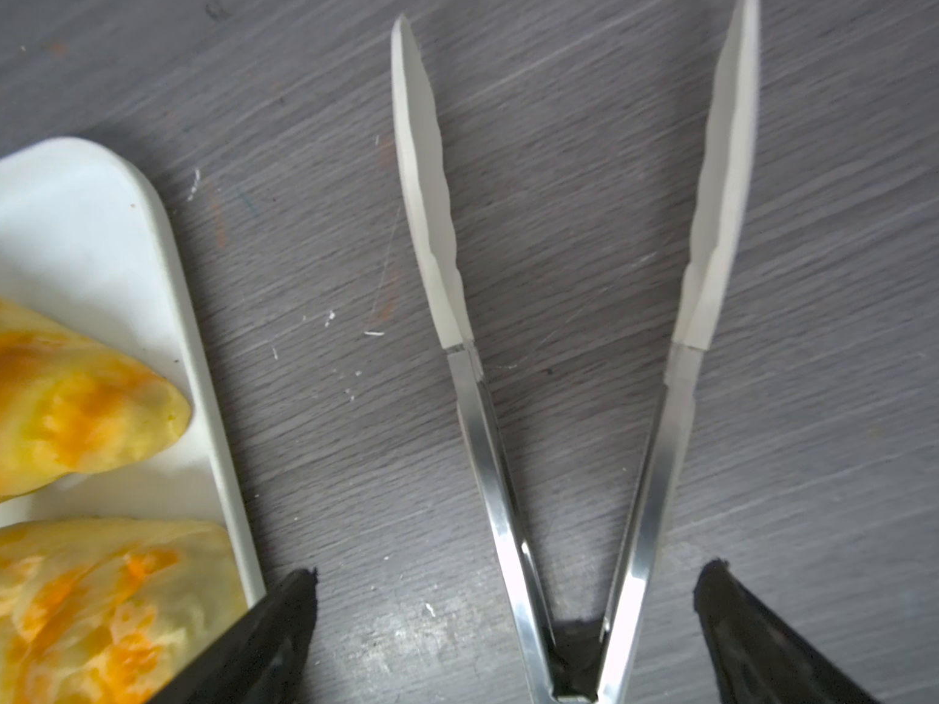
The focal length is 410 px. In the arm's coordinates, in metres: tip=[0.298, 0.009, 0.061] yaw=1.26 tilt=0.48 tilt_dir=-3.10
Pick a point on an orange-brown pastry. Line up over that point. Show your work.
Orange-brown pastry: pixel (60, 406)
Going straight down, the gripper lands at: (532, 506)
Gap right in the image ≈ -0.151 m
Gap up in the image ≈ 0.035 m
Image right, in the arm's axes = (cos(yaw), sin(yaw)) = (cos(1.26), sin(1.26)) = (0.306, 0.952)
Image up, in the arm's axes = (-sin(yaw), cos(yaw)) = (-0.952, 0.306)
Move = gap right × image right + gap up × image up = -0.151 × (0.306, 0.952) + 0.035 × (-0.952, 0.306) = (-0.080, -0.133) m
Goal = tip + move = (0.298, 0.009) + (-0.080, -0.133) = (0.218, -0.124) m
Length of the move = √((-0.080)² + (-0.133)²) = 0.155 m
Lined up before moving (within 0.02 m)? 0.155 ≥ 0.02, so no
